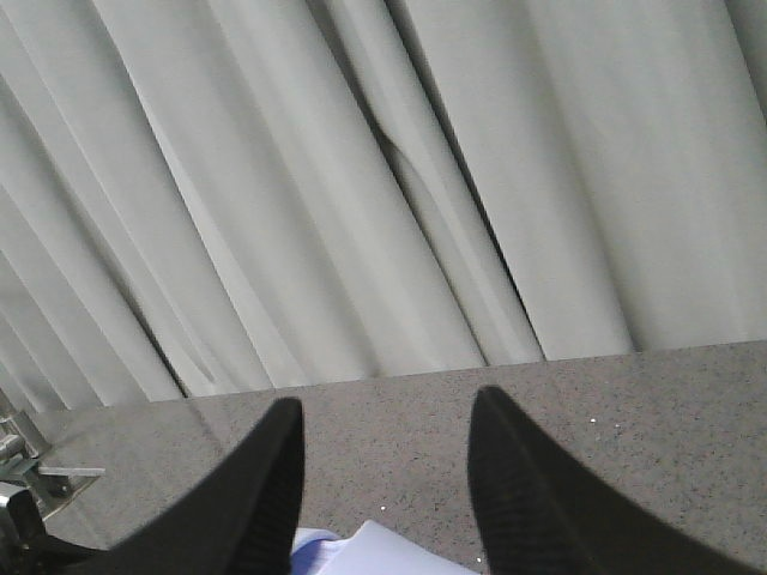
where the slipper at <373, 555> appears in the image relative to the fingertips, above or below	below
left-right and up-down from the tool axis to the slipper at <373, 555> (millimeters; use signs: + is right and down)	[-6, 129]
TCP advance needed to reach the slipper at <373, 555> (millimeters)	95
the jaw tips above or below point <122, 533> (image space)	above
